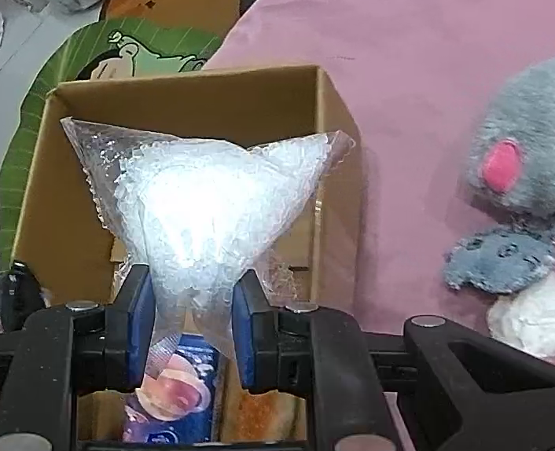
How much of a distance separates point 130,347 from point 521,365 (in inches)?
2.50

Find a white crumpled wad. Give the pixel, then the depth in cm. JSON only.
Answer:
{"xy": [536, 320], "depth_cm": 25.2}

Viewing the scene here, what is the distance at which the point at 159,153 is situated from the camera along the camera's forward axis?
0.479ft

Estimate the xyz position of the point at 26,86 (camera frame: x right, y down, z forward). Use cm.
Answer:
(-51.0, -27.8, 109.5)

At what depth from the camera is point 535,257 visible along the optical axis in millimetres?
251

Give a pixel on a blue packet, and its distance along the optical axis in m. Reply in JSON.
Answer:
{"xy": [170, 399], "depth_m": 0.291}

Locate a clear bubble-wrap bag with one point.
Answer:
(202, 203)

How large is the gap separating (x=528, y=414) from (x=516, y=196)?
0.677 feet

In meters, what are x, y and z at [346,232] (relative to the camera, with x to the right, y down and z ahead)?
(0.033, 0.004, 0.280)

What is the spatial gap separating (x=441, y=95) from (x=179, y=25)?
0.796m

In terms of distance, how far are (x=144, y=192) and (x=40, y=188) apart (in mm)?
170

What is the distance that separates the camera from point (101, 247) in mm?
340

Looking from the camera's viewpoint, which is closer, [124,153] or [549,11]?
[124,153]

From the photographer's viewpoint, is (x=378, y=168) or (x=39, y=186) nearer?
(x=39, y=186)

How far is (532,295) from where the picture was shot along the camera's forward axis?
25.8 cm

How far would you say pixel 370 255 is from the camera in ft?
1.035

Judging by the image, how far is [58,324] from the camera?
0.290ft

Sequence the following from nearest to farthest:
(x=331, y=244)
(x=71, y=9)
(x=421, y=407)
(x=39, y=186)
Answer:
(x=421, y=407) < (x=331, y=244) < (x=39, y=186) < (x=71, y=9)

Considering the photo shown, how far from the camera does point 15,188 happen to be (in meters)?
0.996

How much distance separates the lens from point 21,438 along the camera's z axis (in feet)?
0.192
